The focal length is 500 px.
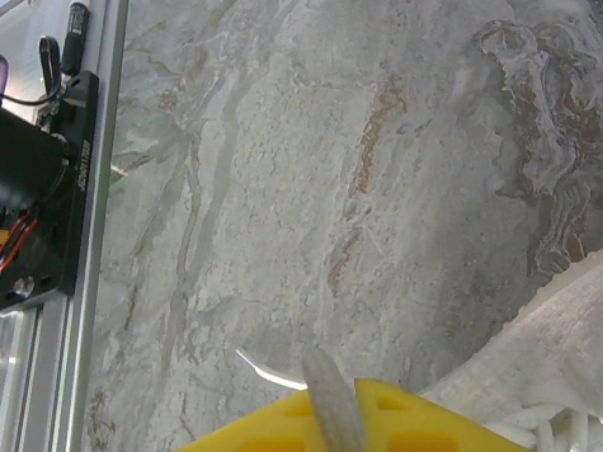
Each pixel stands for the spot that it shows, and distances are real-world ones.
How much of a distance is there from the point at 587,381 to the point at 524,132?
12.3cm

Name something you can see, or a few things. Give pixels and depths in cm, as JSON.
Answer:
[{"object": "rail", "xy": [97, 234], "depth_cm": 35.5}]

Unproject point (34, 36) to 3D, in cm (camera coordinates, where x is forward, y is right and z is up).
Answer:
(52.9, -27.5, 19.6)

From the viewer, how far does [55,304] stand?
348mm

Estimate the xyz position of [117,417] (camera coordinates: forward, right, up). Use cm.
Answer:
(28.1, -10.1, -10.5)

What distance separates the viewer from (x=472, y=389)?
15.3cm

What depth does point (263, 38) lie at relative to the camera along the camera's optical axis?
1.123ft

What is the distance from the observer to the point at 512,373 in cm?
15.0

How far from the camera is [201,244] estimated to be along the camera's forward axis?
0.977ft

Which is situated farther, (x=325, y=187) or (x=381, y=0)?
(x=381, y=0)

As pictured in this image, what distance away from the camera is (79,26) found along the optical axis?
47.6 centimetres

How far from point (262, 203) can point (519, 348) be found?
6.66 inches

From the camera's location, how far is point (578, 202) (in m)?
0.196

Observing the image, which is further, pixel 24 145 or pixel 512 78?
pixel 24 145

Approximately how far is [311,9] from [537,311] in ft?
0.825

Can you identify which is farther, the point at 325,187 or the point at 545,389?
the point at 325,187

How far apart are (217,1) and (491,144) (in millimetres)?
263

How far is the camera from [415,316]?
0.704 ft
